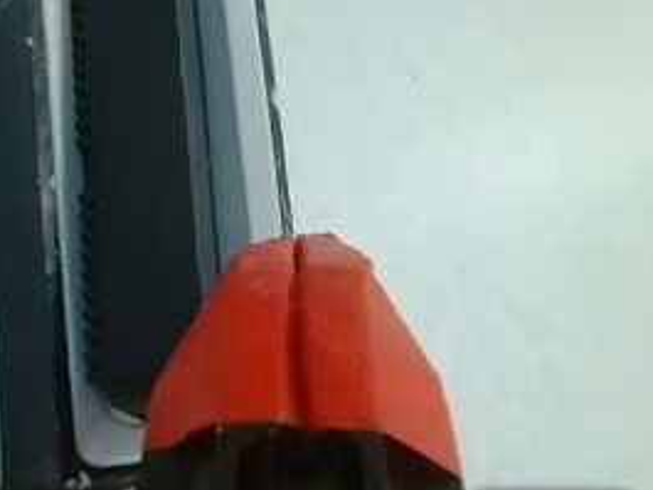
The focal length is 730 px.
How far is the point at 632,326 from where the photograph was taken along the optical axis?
1.098 ft

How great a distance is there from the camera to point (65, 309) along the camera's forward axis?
0.102m

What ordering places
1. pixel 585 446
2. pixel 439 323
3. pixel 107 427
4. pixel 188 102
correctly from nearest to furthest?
pixel 107 427 < pixel 188 102 < pixel 439 323 < pixel 585 446

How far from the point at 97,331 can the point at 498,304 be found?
0.553 ft

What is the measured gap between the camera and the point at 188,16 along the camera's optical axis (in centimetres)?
12.9

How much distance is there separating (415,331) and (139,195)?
110 millimetres

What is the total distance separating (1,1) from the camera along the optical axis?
11.8cm

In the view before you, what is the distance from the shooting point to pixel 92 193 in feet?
0.359

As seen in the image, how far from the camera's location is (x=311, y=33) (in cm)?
20.2

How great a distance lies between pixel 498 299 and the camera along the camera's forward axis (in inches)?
9.68

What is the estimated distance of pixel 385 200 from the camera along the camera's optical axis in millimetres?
209

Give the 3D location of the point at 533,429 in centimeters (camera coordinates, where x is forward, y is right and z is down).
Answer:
(24.2, 6.8, 6.1)

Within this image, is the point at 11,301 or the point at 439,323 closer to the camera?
the point at 11,301

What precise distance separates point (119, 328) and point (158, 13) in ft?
0.173

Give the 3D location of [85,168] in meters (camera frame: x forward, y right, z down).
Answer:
(0.110, -0.036, -0.011)

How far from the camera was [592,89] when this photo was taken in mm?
369

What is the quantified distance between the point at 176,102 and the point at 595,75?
0.307 meters

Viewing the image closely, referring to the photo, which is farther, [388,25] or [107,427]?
[388,25]

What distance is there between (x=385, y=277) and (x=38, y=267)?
112 millimetres

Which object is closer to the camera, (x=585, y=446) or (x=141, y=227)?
(x=141, y=227)

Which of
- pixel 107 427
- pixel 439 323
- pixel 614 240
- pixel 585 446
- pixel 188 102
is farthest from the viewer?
pixel 614 240

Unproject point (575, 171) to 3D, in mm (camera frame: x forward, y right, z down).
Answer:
(326, 106, -31)
